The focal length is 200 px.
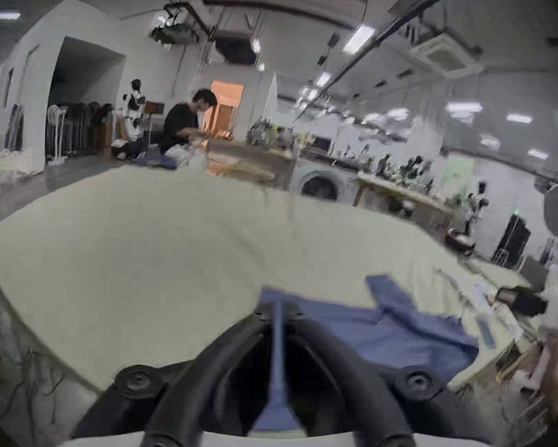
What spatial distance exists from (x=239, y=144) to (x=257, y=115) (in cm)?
498.3

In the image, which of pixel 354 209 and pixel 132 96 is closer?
pixel 354 209

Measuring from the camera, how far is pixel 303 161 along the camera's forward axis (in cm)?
165.1

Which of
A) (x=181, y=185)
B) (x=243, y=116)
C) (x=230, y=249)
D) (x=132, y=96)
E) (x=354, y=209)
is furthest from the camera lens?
(x=243, y=116)

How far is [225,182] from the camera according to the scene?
1.017 meters

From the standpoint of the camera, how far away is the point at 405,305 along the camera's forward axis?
1.475 feet

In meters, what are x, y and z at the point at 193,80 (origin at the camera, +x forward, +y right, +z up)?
(4.702, -2.703, 4.461)

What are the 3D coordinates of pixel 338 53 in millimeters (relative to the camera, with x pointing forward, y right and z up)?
(5828, 2495, 6976)

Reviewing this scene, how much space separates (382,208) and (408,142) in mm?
3520

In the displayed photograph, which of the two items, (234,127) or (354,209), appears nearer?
(354,209)

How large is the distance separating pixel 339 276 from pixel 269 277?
206mm

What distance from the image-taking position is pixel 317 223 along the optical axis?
2.742 feet

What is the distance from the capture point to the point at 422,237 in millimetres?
1071

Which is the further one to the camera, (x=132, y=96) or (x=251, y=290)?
(x=132, y=96)

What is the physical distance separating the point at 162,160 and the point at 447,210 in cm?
292.5

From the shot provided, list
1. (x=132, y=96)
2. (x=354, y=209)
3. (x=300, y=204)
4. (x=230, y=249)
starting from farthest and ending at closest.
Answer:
(x=132, y=96) > (x=354, y=209) > (x=300, y=204) > (x=230, y=249)

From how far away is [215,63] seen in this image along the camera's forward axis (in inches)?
195.57

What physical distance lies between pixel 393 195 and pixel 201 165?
1.917 meters

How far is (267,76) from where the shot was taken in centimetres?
530.9

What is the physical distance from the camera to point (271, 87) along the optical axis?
5.735m

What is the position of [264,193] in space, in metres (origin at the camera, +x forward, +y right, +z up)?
(1.033, -0.076, 0.158)

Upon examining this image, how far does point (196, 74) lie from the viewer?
4710 mm

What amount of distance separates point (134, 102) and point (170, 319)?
4.032 m
